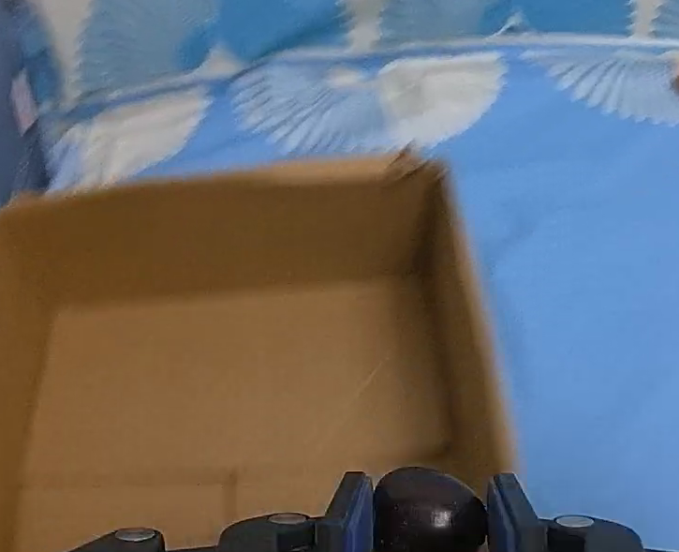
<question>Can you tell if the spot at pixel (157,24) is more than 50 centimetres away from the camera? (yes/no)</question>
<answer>Yes.</answer>
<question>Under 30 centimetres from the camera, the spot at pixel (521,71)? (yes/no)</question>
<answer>No.</answer>
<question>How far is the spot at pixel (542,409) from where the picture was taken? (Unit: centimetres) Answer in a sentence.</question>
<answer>Looking through the camera, the spot at pixel (542,409) is about 41.3 centimetres away.</answer>
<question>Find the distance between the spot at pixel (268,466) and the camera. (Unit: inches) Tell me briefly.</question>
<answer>The depth of the spot at pixel (268,466) is 14.9 inches.</answer>
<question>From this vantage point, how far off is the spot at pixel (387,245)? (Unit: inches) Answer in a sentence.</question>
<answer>Measured from the camera, the spot at pixel (387,245) is 17.2 inches away.</answer>
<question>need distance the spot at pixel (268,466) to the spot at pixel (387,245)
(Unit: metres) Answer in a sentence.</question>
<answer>The direct distance between the spot at pixel (268,466) and the spot at pixel (387,245) works out to 0.155 metres.</answer>
